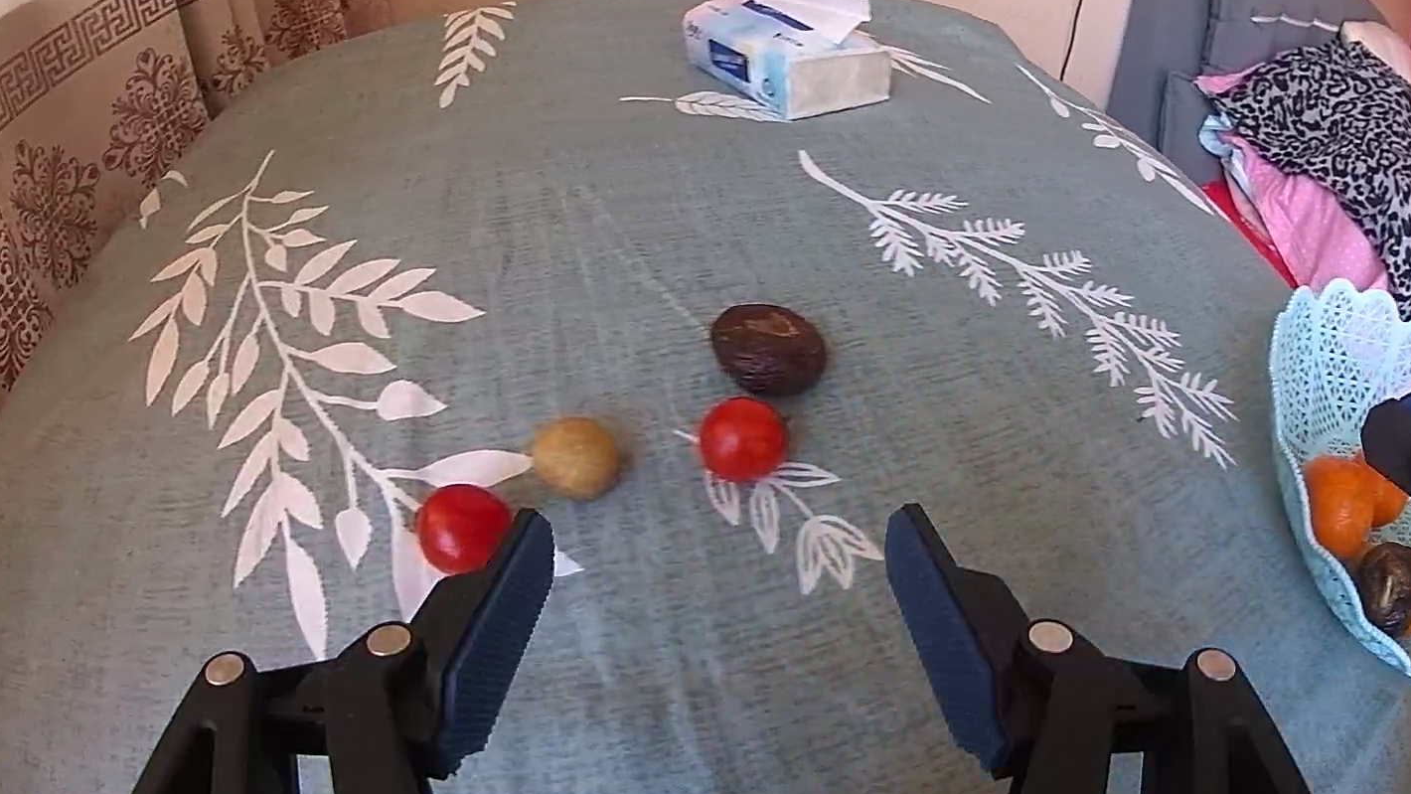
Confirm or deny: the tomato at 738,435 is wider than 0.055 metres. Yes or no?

No

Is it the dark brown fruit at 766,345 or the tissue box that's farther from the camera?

tissue box

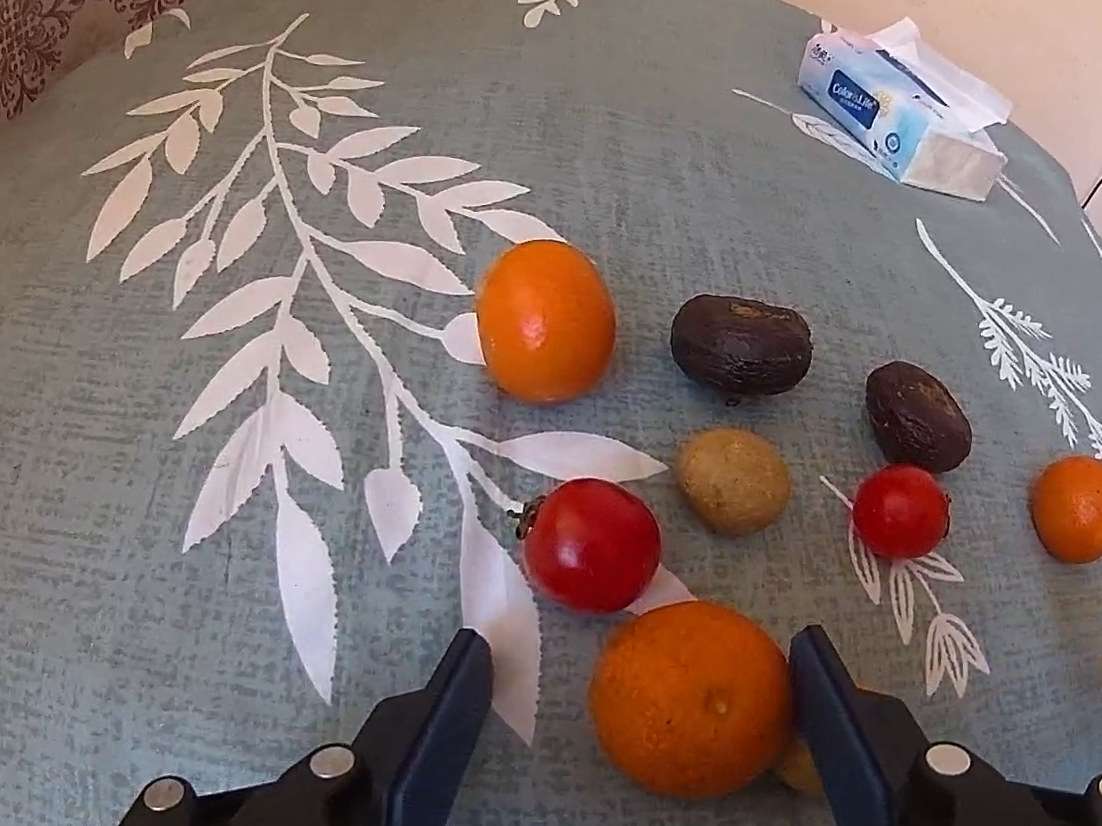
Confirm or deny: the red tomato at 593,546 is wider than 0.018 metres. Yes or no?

Yes

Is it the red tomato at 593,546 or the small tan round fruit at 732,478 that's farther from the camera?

small tan round fruit

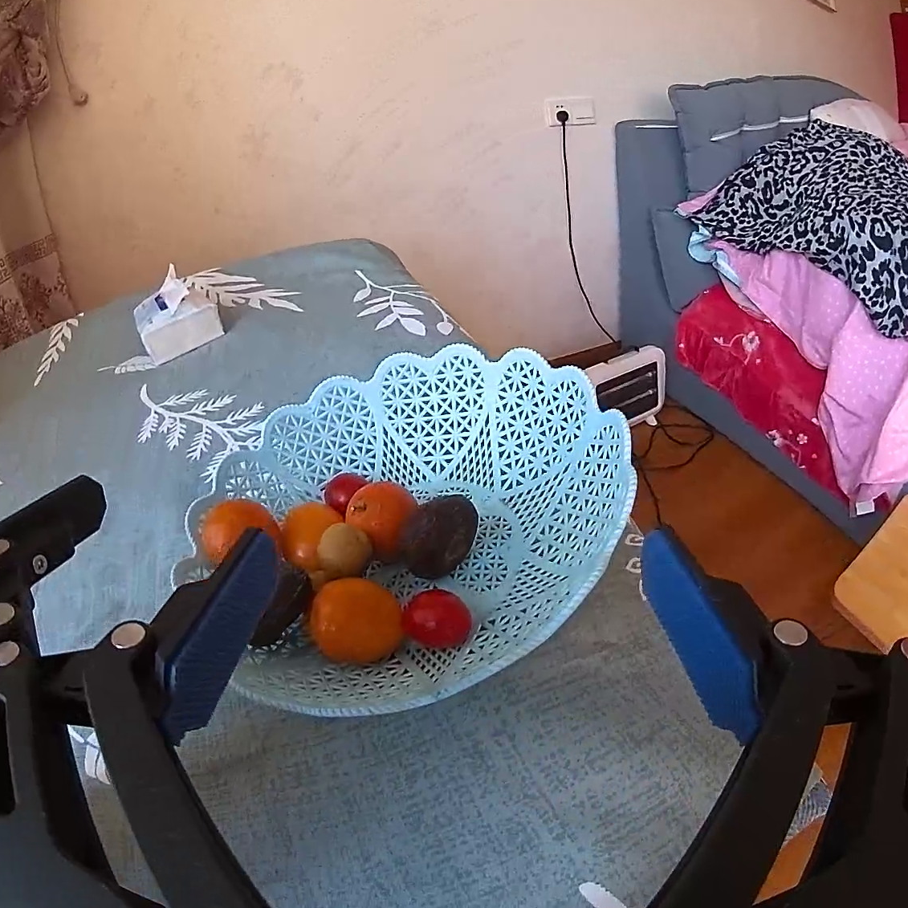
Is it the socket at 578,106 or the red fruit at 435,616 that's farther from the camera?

socket

